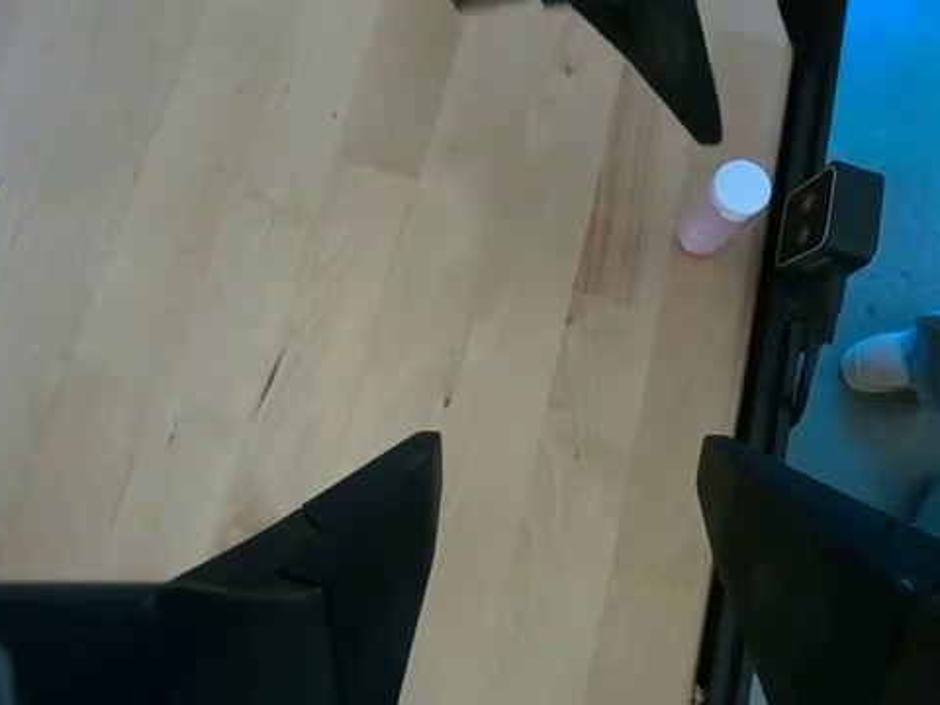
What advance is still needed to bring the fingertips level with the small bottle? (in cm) 19.2
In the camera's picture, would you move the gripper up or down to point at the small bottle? up
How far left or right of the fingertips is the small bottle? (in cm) right 8.6
